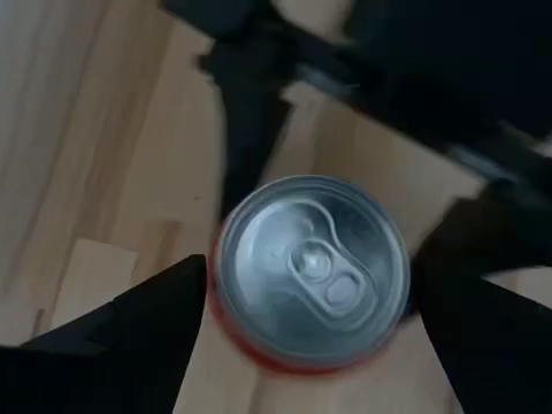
camera range to the spot at pixel (220, 262) ... 9.3 cm
more distant of the spot at pixel (234, 331) / the spot at pixel (319, 396) ... the spot at pixel (319, 396)
distance camera to the spot at pixel (490, 189) ... 12.9 cm
the spot at pixel (253, 383) depth (from camera) ... 22.5 cm
the spot at pixel (171, 209) camera distance ... 23.5 cm
